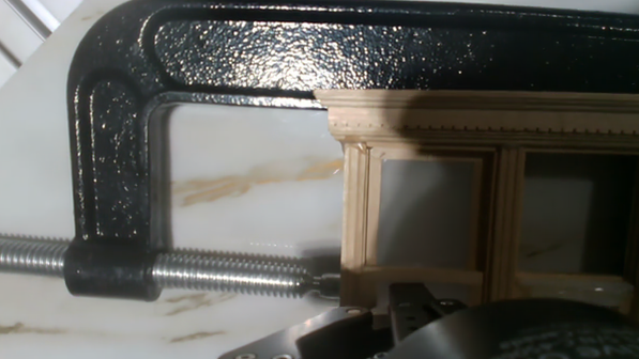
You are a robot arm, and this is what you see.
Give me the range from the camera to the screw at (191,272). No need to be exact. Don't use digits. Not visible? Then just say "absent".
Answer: Twenty-two centimetres.
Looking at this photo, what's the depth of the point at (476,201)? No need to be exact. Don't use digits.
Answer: Twenty-one centimetres.
